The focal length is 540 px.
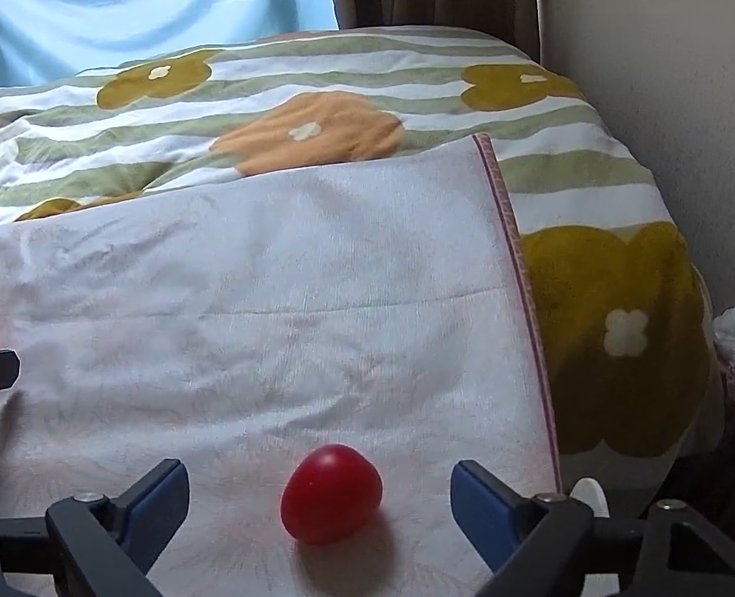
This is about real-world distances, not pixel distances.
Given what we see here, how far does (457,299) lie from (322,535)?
0.13 metres

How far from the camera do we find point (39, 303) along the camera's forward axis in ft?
0.91

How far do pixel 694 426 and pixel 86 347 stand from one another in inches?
25.13

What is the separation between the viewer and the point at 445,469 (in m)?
0.19

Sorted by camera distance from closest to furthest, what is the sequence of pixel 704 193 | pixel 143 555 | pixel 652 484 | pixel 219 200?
pixel 143 555, pixel 219 200, pixel 652 484, pixel 704 193

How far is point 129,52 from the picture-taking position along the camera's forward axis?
55.70 inches

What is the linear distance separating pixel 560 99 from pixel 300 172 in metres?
0.60

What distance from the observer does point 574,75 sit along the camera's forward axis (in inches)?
44.82

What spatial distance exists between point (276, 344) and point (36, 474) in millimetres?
123

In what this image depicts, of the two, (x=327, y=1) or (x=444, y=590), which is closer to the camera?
(x=444, y=590)

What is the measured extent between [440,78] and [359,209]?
2.428 ft

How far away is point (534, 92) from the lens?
2.744 feet

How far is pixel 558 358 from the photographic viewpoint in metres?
0.49

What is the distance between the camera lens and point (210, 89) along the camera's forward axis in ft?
3.16

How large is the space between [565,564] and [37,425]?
232mm

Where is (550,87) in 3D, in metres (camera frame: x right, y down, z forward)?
(0.311, -0.355, 0.845)

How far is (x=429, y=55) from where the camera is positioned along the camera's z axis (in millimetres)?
1040

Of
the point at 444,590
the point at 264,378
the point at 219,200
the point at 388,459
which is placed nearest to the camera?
the point at 444,590

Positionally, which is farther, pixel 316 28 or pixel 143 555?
pixel 316 28

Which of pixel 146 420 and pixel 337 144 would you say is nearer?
pixel 146 420

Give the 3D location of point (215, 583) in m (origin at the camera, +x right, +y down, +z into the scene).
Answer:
(-0.050, 0.096, 0.164)

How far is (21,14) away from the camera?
1274 mm

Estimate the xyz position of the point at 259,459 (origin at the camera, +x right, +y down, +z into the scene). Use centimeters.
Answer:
(-4.1, 6.1, 20.2)
